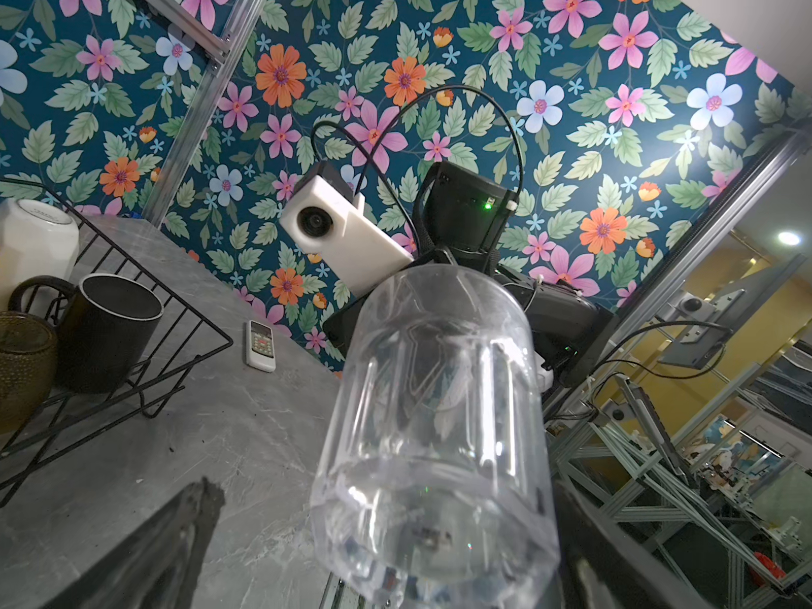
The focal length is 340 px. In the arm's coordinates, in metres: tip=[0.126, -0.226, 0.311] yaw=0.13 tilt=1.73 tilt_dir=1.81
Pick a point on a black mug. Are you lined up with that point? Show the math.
Black mug: pixel (107, 332)
Spot straight below the gripper: (360, 526)
Offset right in the picture ≈ -0.203 m
Offset up in the picture ≈ 0.250 m
Picture right, in the arm's axes = (cos(yaw), sin(yaw)) = (cos(0.13), sin(0.13)) = (0.992, 0.130)
Picture up, in the arm's axes = (-sin(yaw), cos(yaw)) = (-0.130, 0.992)
Move = offset right × picture right + offset up × picture up = -0.203 × (0.992, 0.130) + 0.250 × (-0.130, 0.992) = (-0.234, 0.222) m
Target = tip + move = (0.126, -0.226) + (-0.234, 0.222) = (-0.108, -0.004) m
Distance to move = √((-0.234)² + 0.222²) = 0.323 m
Lined up (within 0.02 m)? 0.323 ≥ 0.02, so no
